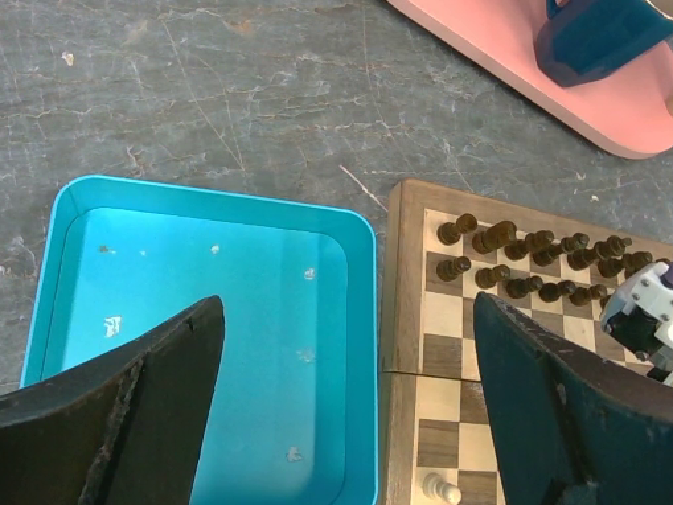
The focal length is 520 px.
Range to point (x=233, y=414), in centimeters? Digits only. 32.5
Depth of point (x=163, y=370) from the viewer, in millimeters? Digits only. 105
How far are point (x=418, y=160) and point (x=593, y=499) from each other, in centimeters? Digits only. 36.7
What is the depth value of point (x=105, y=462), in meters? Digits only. 0.082
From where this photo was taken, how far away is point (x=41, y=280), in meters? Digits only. 0.266
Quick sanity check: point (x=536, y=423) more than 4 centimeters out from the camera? Yes
